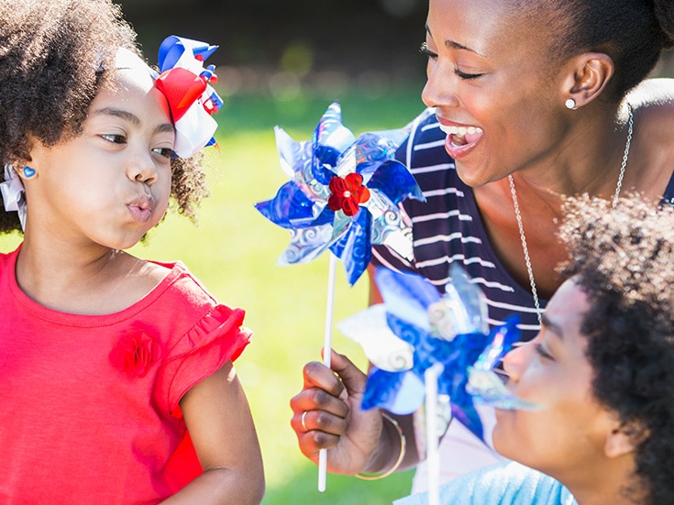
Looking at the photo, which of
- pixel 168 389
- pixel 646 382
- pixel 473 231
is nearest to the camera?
pixel 646 382

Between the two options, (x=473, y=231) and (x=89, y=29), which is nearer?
(x=89, y=29)

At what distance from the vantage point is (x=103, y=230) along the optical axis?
2.48 meters

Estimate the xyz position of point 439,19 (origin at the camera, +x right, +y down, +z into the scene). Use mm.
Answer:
(230, -522, 2682)

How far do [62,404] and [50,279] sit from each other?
286mm

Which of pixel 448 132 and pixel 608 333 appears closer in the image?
pixel 608 333

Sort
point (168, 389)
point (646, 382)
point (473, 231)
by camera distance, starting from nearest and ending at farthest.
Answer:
1. point (646, 382)
2. point (168, 389)
3. point (473, 231)

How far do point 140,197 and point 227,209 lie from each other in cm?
507

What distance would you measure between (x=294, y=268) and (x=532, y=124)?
159 inches

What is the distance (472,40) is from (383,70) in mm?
10424

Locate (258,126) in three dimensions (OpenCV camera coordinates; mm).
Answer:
(-624, -995, 9522)

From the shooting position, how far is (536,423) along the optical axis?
6.58ft

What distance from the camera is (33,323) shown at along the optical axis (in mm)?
2558

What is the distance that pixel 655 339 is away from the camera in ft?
6.26

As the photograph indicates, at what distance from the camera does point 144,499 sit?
2510mm

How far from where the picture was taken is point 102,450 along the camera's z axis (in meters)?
2.48

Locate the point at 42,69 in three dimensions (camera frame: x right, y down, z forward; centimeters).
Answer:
(-62, -39, 256)

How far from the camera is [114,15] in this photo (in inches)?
109

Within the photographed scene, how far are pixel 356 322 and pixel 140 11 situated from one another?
43.1 ft

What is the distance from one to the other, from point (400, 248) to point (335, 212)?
17 cm

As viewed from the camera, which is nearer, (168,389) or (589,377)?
(589,377)

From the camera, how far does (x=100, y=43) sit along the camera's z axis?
2614 mm

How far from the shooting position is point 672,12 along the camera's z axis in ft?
8.89
